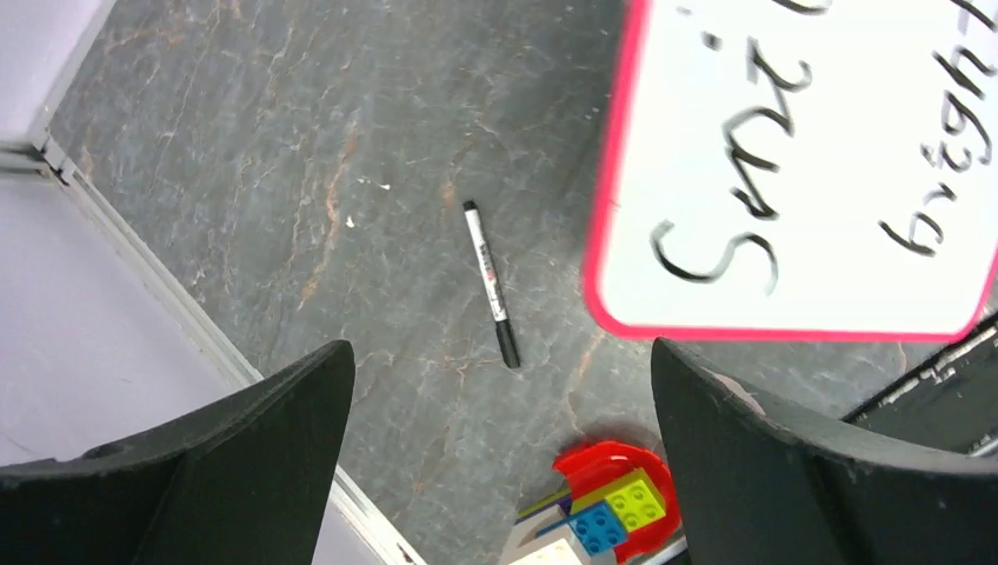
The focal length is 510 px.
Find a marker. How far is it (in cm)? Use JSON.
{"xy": [488, 277], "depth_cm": 41.5}
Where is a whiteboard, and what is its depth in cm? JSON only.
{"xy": [847, 141], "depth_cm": 23.0}
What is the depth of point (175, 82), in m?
0.476
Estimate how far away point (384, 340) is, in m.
0.457
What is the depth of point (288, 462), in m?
0.105
